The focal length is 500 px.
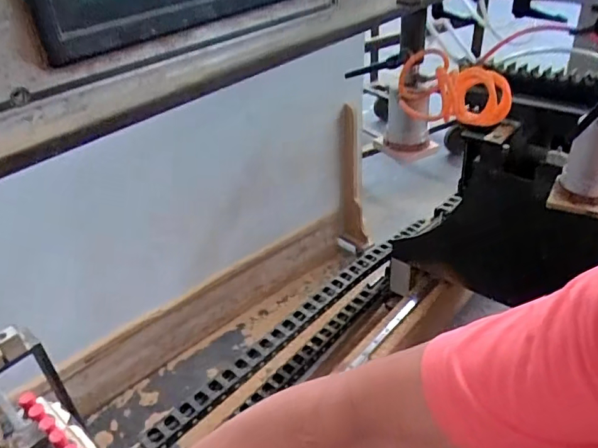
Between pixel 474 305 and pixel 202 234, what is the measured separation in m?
1.10

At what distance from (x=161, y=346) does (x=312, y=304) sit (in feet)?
1.82

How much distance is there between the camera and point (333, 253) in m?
2.18

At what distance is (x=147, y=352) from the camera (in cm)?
163.8

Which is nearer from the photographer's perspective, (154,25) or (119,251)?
(154,25)

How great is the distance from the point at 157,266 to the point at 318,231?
0.68m

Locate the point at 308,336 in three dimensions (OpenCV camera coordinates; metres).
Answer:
(0.032, 0.366, 1.614)

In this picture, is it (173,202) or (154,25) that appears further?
(173,202)

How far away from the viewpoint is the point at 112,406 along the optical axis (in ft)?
5.08

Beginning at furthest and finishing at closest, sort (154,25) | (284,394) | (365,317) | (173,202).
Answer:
(365,317)
(173,202)
(284,394)
(154,25)

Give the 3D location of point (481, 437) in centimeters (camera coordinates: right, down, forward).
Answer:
(11.0, 12.8, 29.8)

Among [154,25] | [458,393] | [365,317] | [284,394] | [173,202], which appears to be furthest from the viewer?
[365,317]

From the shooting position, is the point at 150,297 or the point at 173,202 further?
the point at 150,297

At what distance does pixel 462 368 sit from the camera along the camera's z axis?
0.995 ft

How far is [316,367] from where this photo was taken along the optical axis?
155.9cm

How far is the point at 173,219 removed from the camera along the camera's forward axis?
4.910ft

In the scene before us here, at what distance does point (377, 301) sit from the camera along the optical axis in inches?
70.79

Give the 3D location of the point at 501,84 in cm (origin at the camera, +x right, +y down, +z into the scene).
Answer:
(33.2, -22.9, 81.5)

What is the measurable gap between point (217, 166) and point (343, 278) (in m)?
0.55

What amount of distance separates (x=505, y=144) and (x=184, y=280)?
1.18m

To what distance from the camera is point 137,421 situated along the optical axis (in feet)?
5.12

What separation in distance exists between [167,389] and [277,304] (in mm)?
517

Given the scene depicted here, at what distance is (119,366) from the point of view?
1.56 meters
